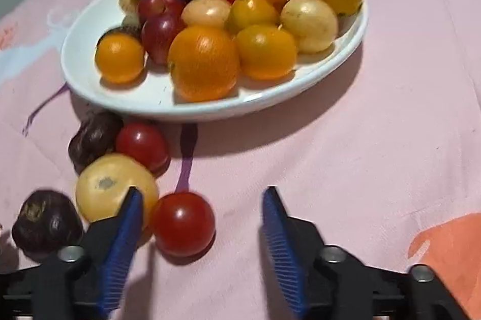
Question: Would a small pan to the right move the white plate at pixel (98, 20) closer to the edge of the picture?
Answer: yes

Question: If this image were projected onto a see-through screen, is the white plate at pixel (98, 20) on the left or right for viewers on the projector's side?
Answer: left

